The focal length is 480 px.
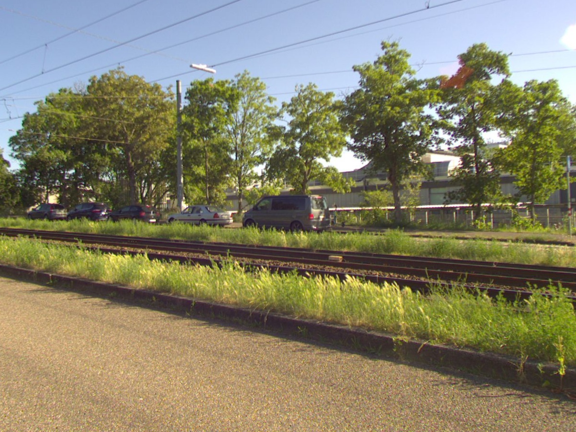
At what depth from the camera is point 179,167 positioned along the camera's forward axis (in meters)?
37.6

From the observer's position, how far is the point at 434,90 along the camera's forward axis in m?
26.1

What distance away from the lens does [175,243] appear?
1746 cm

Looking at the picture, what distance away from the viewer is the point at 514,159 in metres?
28.6

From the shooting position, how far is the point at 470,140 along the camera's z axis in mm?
26611

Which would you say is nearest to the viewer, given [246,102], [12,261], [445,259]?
[12,261]

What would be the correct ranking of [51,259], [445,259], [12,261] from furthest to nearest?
1. [445,259]
2. [12,261]
3. [51,259]

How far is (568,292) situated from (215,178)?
122 ft

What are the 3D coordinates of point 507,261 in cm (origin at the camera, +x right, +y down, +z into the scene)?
(494, 99, 1158)

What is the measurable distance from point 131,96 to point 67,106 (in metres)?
12.7

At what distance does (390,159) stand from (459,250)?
14194 millimetres

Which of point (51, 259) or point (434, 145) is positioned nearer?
point (51, 259)

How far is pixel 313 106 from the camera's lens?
35054mm

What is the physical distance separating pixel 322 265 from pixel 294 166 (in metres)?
22.8

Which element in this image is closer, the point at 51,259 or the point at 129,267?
the point at 129,267

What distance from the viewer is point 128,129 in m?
38.8

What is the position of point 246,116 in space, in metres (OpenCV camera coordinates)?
(-3.44, -7.80, 38.32)

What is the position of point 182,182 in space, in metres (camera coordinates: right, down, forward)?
(-8.55, -2.60, 37.76)

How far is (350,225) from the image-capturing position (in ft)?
94.4

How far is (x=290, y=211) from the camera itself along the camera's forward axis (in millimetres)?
23651

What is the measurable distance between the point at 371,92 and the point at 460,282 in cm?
1963

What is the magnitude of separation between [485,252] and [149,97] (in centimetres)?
3091
